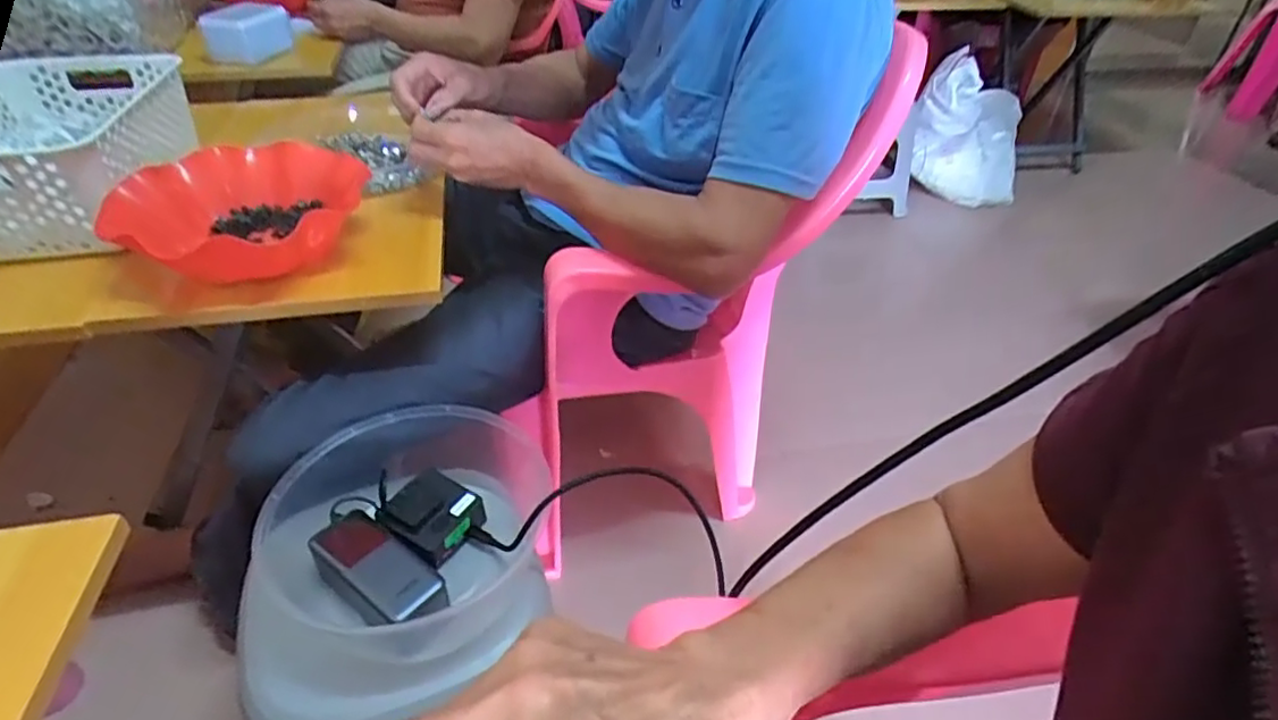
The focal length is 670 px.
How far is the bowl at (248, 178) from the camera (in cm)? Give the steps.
Edge pixels: (93, 221), (361, 200)
Real size ~ 26.4 cm
Apparent size = sqrt((361 - 93)**2 + (221 - 200)**2) = 269 px
Depth = focal length * real size / apparent size = 670 * 26.4 / 269 = 65.8 cm
